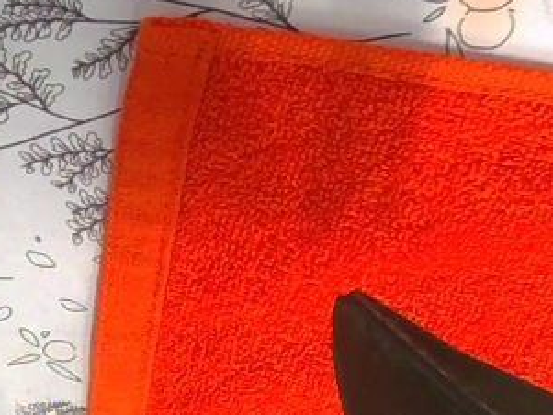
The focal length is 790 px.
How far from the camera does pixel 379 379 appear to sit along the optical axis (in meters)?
0.12

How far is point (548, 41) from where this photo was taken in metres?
0.15

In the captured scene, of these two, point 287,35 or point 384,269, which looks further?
point 384,269

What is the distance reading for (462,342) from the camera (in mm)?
194

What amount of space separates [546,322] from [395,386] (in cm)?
8.8

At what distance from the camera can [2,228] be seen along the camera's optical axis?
0.17 m

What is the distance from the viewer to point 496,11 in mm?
149

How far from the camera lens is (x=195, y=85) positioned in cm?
15.0

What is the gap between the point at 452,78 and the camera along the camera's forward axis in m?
0.15

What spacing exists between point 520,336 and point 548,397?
0.321 feet

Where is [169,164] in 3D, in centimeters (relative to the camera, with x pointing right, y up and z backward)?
(-2.2, 0.9, -16.1)

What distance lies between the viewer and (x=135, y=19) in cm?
14.3

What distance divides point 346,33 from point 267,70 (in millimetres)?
16

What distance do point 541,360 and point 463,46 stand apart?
3.35 inches

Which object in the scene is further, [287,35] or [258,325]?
[258,325]

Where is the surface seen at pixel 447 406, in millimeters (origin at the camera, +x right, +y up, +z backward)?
(20, -24, -98)

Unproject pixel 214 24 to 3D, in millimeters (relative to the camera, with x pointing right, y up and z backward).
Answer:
(-12, 33, -144)

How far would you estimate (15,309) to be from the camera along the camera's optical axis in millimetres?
183

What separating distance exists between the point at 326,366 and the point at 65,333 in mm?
64

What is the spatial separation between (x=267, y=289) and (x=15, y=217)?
59mm
